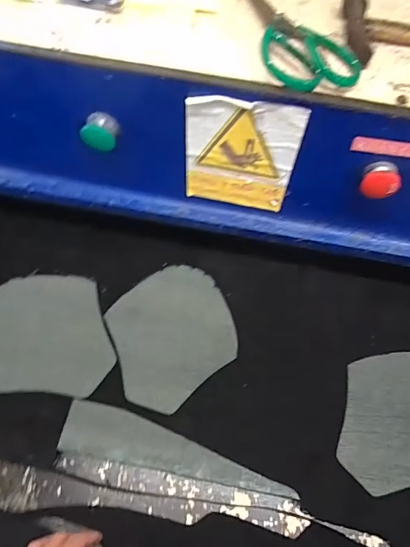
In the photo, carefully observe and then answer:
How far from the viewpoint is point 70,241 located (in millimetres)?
672

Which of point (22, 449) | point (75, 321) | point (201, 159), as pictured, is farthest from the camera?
point (75, 321)

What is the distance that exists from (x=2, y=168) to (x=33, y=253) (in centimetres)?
12.9

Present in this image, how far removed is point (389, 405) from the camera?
1.911 ft

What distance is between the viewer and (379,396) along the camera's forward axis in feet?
1.927

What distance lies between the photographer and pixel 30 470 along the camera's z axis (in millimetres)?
560

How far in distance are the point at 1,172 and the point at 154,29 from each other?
29.8cm

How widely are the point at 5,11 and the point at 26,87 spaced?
0.075 metres

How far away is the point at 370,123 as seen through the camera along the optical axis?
0.424m

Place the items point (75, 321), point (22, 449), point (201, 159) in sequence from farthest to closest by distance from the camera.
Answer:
point (75, 321) > point (22, 449) > point (201, 159)

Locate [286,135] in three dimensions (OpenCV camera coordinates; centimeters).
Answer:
(8.8, -14.8, 45.8)

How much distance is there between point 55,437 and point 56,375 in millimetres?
86

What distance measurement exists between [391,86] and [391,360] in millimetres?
369

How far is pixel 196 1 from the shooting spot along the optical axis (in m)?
0.493

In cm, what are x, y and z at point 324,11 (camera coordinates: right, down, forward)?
(13.8, -30.0, 49.5)

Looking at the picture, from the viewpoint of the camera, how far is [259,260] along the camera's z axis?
682mm

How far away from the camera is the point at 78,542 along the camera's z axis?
45.9 centimetres

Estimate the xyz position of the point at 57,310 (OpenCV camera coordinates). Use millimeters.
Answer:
(-225, 57, 640)

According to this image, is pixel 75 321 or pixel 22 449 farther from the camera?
pixel 75 321

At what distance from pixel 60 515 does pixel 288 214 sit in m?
0.507

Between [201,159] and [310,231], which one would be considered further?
[310,231]

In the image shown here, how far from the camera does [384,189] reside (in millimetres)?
463

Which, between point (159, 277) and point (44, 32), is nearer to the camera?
point (44, 32)
